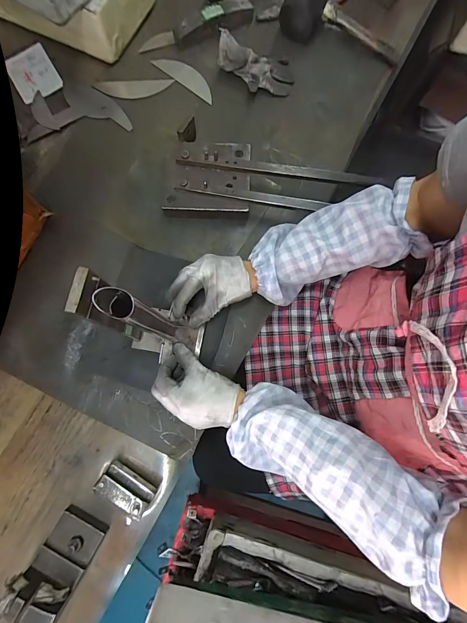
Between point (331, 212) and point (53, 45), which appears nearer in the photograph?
point (331, 212)

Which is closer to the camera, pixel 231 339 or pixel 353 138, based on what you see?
pixel 231 339

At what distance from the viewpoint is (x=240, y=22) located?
571mm

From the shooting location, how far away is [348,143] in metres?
0.547

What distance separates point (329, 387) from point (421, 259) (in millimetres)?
227

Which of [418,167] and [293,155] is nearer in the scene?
[293,155]

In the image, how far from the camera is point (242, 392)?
1.270 feet

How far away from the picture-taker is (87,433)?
1.423ft

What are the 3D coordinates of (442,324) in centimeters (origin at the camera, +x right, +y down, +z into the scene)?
(16.7, 1.1, 24.1)

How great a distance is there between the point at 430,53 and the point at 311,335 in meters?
1.011

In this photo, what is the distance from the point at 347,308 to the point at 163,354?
0.290m

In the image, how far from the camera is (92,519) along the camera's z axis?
1.323ft

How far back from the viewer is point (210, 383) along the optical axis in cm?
39.2

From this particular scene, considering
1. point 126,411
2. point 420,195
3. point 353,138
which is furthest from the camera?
point 353,138

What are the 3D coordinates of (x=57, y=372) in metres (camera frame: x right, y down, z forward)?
(-0.263, 0.091, 0.451)

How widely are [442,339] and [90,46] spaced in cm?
72.9

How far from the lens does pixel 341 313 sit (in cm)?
47.8

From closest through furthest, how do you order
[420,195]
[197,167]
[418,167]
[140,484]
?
1. [420,195]
2. [140,484]
3. [197,167]
4. [418,167]

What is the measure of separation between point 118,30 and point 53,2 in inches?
4.53

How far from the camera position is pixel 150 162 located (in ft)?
1.663

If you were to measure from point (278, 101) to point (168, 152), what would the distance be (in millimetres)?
230

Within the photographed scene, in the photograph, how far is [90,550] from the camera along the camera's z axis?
39.2cm

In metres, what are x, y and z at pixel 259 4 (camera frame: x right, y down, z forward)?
(0.050, -0.587, 0.578)
